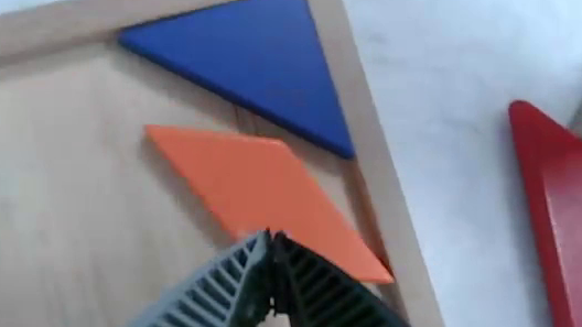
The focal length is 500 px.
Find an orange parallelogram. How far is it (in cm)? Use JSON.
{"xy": [262, 186], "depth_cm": 12.6}
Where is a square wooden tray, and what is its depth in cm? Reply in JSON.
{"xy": [384, 193], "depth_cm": 13.1}
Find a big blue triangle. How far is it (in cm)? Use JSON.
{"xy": [251, 55], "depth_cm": 12.6}
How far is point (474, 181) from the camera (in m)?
0.14
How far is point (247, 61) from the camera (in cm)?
12.5
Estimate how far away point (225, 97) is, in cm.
12.8
